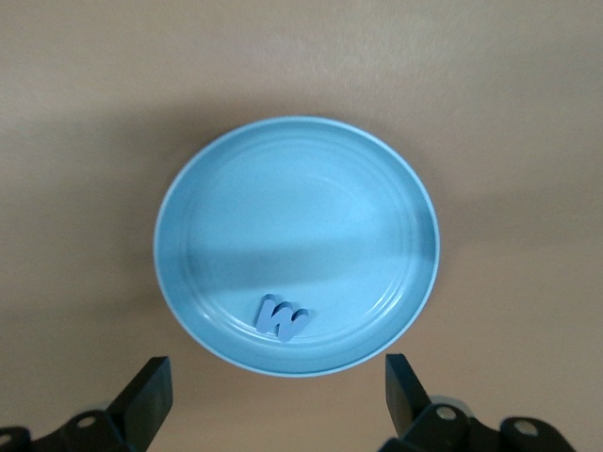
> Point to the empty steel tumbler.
This photo doesn't show any empty steel tumbler.
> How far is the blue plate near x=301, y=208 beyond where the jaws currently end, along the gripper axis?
0.105 m.
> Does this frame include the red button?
No.
